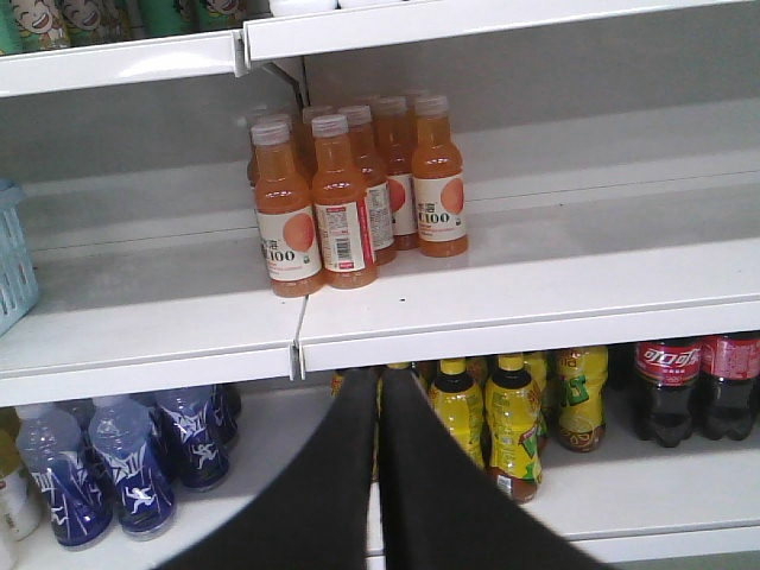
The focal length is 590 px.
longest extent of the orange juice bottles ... 0.199 meters
